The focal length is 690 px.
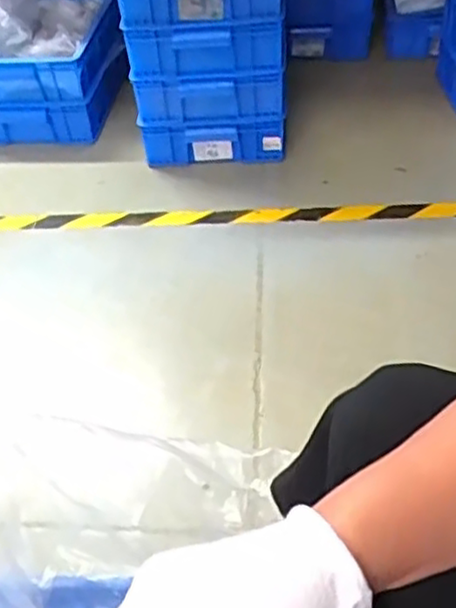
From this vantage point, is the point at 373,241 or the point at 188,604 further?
the point at 373,241

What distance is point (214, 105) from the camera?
1283 mm

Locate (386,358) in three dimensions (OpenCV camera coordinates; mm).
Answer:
(251, 85, 1111)

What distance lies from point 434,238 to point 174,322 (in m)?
0.478

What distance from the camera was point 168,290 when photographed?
3.769 ft

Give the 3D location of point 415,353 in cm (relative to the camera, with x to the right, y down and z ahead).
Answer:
(29.9, 7.8, 112.5)

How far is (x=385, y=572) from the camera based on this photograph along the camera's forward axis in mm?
302

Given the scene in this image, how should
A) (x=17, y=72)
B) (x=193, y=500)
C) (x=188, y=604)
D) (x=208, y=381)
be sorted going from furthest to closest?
(x=17, y=72)
(x=208, y=381)
(x=193, y=500)
(x=188, y=604)

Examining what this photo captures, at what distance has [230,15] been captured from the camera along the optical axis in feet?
3.717

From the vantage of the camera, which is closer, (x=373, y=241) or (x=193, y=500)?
(x=193, y=500)

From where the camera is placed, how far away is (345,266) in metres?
1.175

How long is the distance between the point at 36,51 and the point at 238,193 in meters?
0.506

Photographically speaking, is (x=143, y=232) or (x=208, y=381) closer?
(x=208, y=381)

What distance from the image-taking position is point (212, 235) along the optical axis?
4.088 feet

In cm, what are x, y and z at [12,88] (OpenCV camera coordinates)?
(-43.5, -43.5, 136.7)

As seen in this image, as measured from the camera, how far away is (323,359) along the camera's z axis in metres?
1.010

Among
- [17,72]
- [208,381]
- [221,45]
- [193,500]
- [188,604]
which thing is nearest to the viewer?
[188,604]

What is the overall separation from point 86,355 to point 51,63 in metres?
0.620

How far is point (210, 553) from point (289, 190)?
1130 millimetres

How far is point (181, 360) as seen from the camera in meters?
1.083

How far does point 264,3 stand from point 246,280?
457mm

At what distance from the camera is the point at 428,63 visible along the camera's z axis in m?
1.613

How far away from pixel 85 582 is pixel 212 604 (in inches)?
18.00
